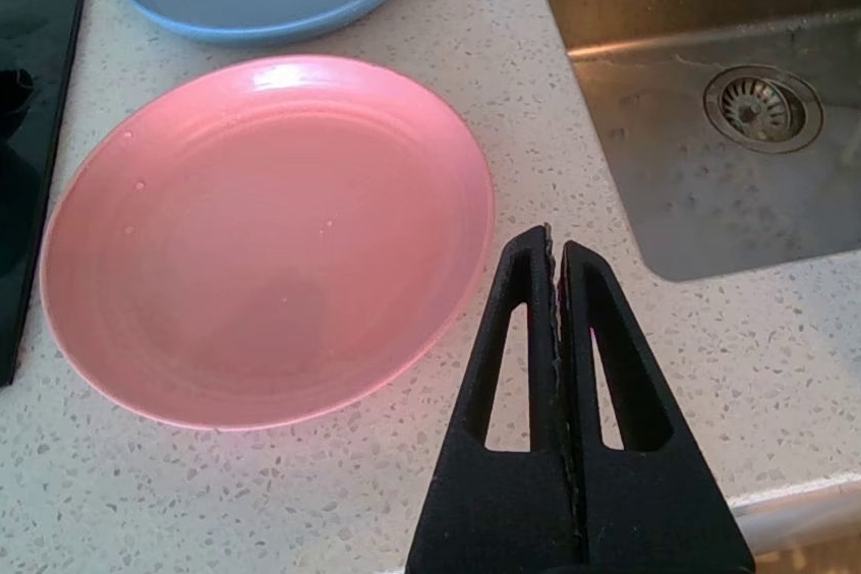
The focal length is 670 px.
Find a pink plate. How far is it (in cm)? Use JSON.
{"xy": [267, 246], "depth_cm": 31.4}
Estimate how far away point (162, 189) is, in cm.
32.6
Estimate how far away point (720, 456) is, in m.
0.27
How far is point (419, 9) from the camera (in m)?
0.41
